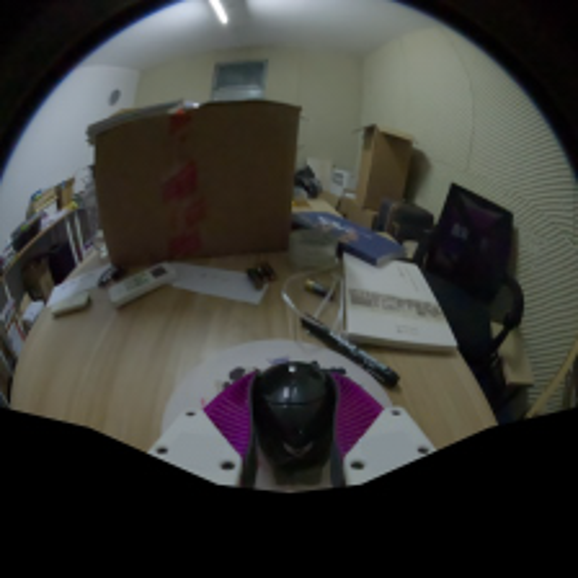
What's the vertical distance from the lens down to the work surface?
The camera is at 20.9cm.
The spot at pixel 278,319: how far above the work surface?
Its height is 0.0cm.
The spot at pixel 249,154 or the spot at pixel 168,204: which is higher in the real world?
The spot at pixel 249,154 is higher.
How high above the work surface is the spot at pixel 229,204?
It's 11.0cm up.
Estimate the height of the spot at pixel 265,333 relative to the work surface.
It's 0.0cm up.
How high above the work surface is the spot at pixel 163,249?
It's 3.0cm up.
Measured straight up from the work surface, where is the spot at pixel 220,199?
Its height is 12.0cm.
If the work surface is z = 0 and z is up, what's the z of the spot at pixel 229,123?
Its height is 26.7cm.
